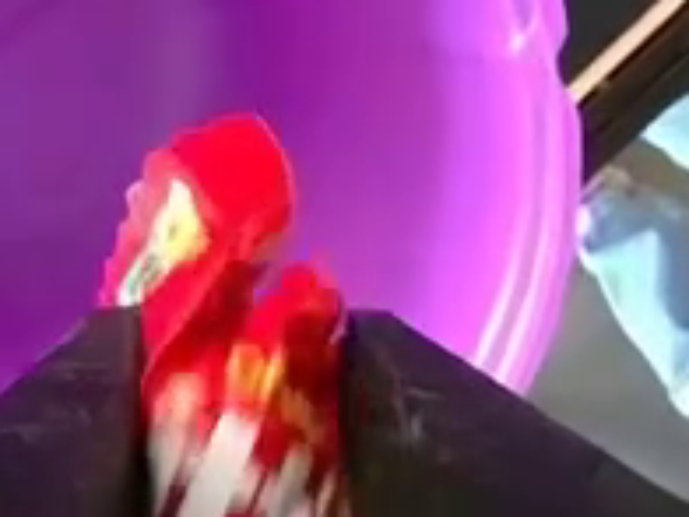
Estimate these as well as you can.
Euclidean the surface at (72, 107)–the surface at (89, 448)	23.0 centimeters
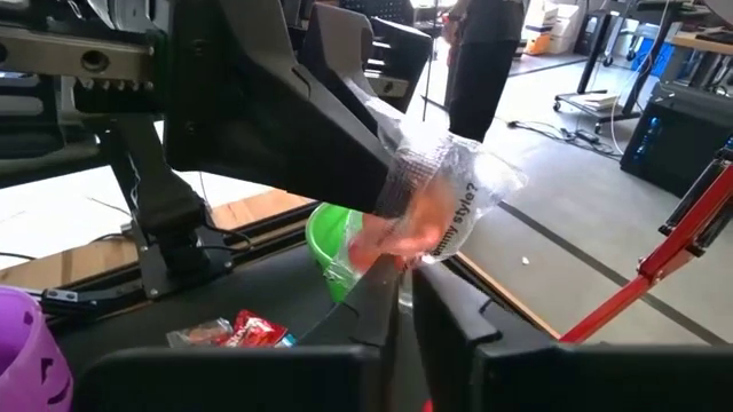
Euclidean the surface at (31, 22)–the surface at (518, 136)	330.3 centimeters
